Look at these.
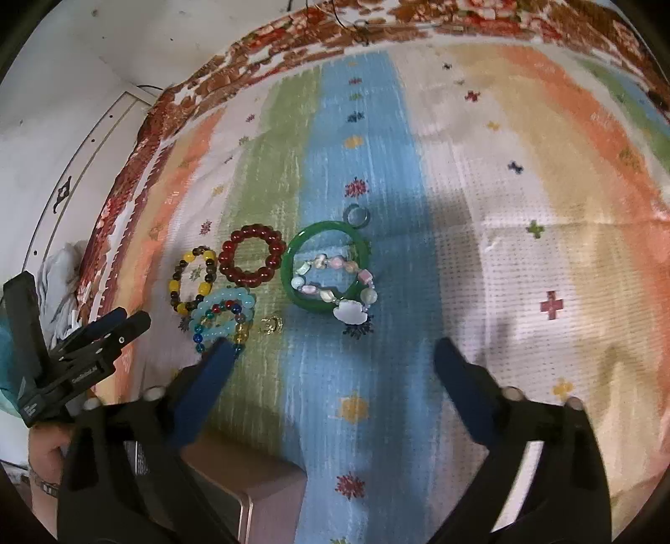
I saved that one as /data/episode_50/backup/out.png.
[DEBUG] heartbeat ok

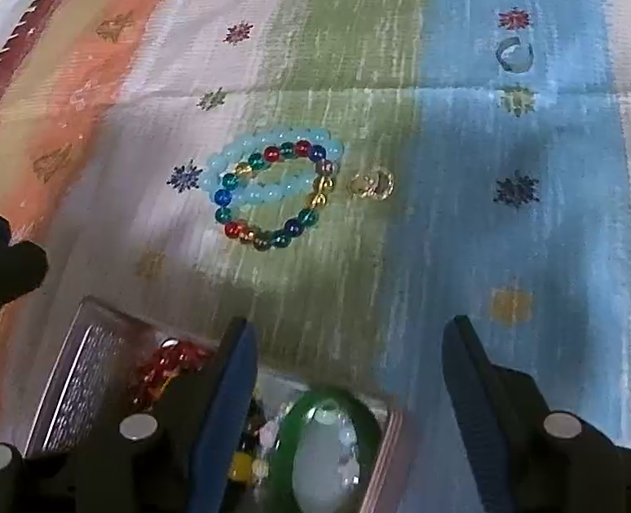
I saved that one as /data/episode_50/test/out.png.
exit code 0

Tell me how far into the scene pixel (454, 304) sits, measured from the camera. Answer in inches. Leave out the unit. 8.7
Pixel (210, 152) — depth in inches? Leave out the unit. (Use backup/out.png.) 14.7
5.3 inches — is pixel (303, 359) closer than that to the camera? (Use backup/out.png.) no
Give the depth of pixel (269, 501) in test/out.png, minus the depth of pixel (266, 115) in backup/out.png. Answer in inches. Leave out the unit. -5.5
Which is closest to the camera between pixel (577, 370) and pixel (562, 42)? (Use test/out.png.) pixel (577, 370)
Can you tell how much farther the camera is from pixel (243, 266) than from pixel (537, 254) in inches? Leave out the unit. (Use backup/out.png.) 3.8
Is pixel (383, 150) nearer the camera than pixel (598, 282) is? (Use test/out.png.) no
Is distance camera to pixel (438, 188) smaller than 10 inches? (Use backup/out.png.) yes
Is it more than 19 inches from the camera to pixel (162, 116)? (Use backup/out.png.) yes
